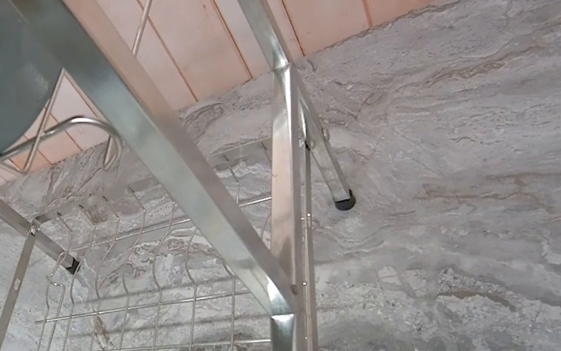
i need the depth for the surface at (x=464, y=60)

46.9 cm.

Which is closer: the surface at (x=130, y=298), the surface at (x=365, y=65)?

The surface at (x=130, y=298).

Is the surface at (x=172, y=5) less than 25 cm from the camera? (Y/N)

N.

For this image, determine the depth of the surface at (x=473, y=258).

36.2 cm.

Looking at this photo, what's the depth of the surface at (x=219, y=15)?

54.3 cm.

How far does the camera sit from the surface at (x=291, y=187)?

25.1 cm.

